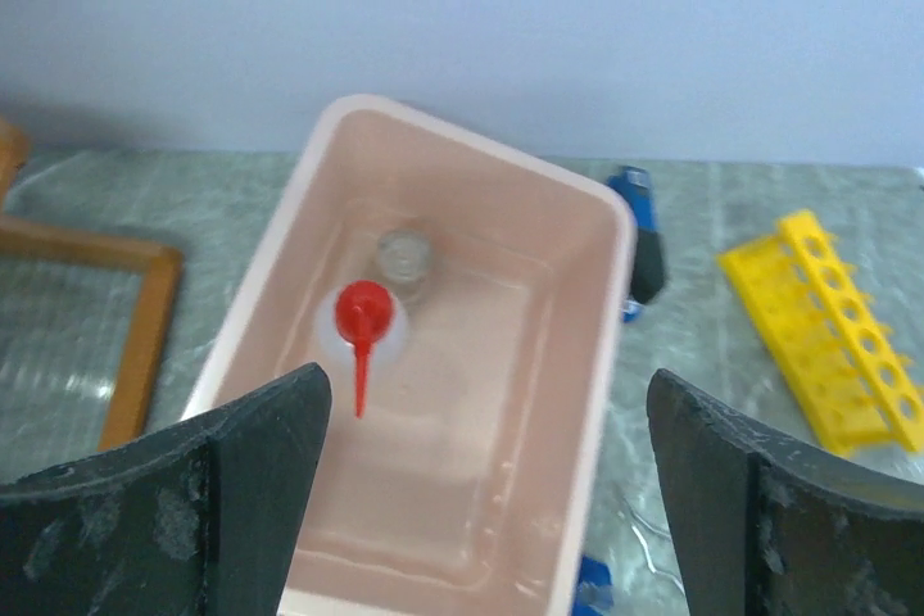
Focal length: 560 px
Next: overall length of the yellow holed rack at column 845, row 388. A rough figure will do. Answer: Around 215mm
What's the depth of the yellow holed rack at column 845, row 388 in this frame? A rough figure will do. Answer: Around 549mm
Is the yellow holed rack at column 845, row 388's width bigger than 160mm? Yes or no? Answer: No
